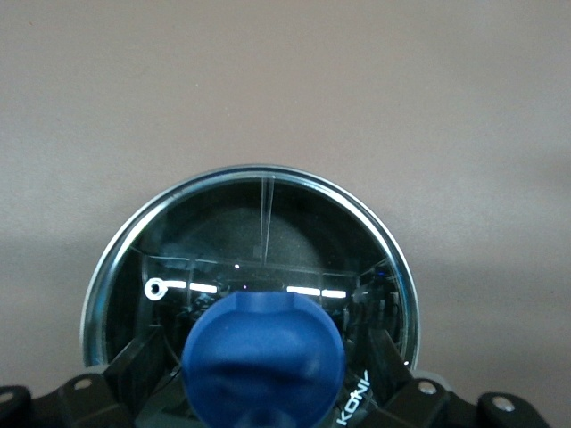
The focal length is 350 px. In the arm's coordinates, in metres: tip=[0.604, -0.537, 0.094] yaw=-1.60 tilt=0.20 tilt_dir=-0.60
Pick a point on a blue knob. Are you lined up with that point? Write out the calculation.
Blue knob: at (264, 353)
Going straight down, the gripper lands at: (266, 348)
Offset right in the image ≈ -0.002 m
Offset up in the image ≈ 0.009 m
Image right, in the arm's axes = (cos(yaw), sin(yaw)) = (cos(-1.60), sin(-1.60)) = (-0.029, -1.000)
Image up, in the arm's axes = (-sin(yaw), cos(yaw)) = (1.000, -0.029)
Move = offset right × image right + offset up × image up = -0.002 × (-0.029, -1.000) + 0.009 × (1.000, -0.029) = (0.009, 0.002) m
Target = tip + move = (0.604, -0.537) + (0.009, 0.002) = (0.613, -0.535) m
Length of the move = √(0.009² + 0.002²) = 0.009 m
Lined up (within 0.02 m)? 0.009 < 0.02, so yes
